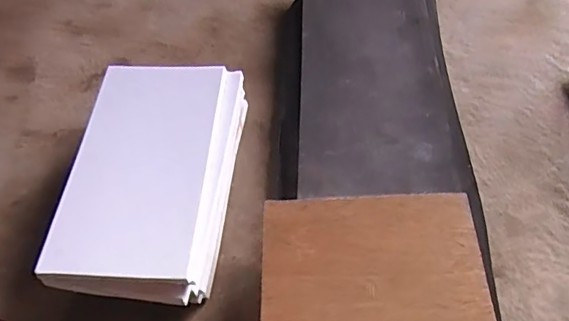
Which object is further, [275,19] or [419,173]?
[275,19]

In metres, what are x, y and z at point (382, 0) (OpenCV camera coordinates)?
(0.148, -0.243, 0.769)

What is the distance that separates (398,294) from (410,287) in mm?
13

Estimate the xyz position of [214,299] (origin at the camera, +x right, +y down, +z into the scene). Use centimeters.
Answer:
(-8.0, 15.9, 58.5)

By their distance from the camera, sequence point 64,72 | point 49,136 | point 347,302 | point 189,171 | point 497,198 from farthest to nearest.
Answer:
point 64,72 → point 49,136 → point 497,198 → point 189,171 → point 347,302

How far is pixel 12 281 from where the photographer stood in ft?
1.998

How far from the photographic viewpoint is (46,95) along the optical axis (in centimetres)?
76.3

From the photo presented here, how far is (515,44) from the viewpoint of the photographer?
786 mm

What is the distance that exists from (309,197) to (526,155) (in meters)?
0.312

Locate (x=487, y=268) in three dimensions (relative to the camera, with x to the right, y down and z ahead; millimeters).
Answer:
(209, 111, 524)

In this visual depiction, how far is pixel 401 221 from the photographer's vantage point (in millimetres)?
547

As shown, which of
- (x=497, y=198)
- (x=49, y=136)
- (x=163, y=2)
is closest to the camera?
(x=497, y=198)

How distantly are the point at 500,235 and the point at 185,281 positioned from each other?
1.233 feet

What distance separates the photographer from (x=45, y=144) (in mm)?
699

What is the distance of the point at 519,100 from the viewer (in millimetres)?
719

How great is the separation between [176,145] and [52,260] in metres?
0.178

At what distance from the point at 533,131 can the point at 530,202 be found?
11.2 centimetres

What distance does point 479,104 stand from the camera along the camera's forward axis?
2.379ft

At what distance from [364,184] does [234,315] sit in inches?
8.24

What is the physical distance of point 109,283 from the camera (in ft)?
1.649

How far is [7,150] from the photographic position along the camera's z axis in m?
0.695

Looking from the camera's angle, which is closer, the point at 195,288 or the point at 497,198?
the point at 195,288

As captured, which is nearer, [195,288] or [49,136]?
[195,288]
